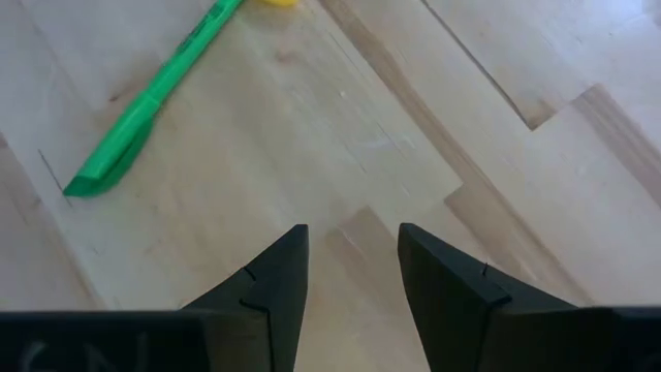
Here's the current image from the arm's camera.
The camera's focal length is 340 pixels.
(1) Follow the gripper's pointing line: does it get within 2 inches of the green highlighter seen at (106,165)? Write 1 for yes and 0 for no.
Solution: 0
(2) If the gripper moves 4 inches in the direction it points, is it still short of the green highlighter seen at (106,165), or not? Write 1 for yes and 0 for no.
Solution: 0
